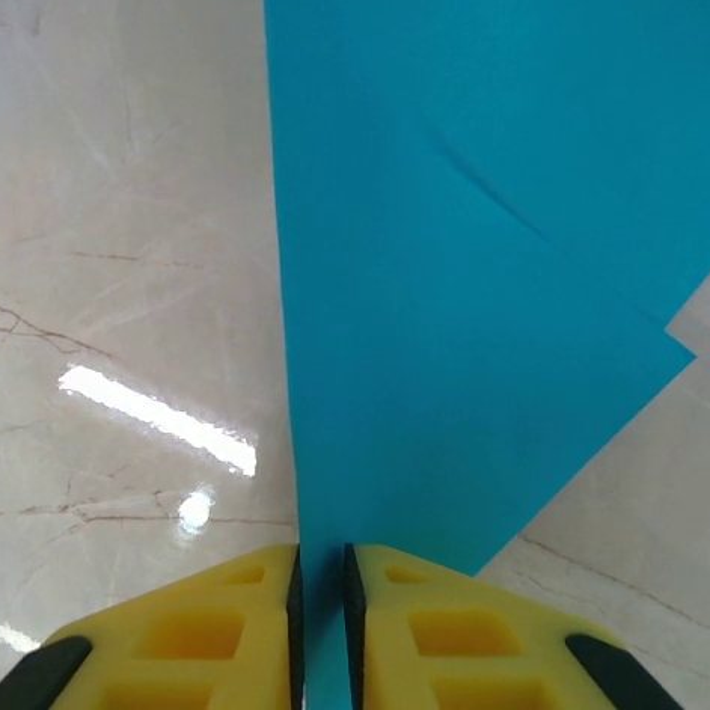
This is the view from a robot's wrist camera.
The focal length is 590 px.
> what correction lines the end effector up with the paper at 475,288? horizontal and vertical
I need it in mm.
23 mm right and 40 mm up.
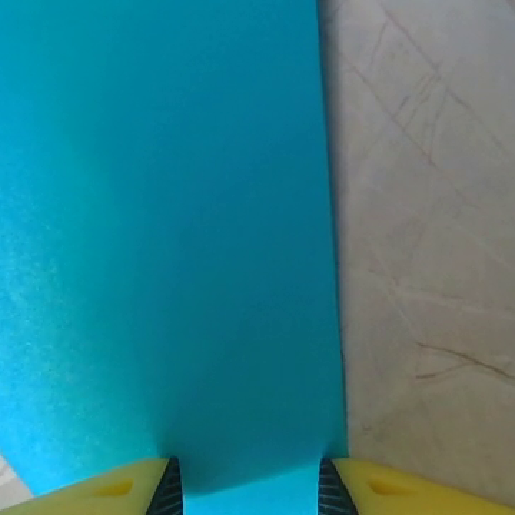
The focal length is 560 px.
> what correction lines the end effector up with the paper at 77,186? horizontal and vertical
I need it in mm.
25 mm left and 49 mm up.
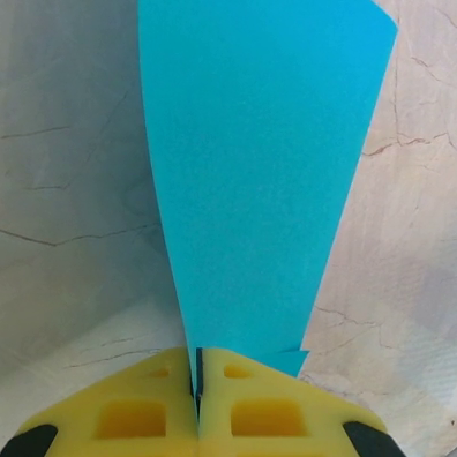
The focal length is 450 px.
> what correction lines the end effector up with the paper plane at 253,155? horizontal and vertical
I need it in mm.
14 mm right and 33 mm up.
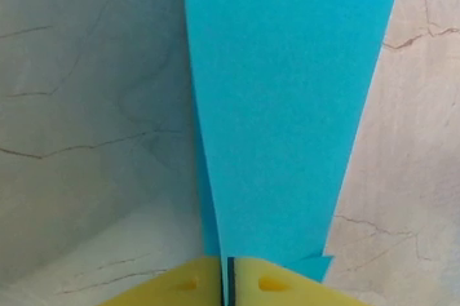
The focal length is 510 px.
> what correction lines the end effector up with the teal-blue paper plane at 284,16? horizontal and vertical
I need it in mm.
13 mm right and 38 mm up.
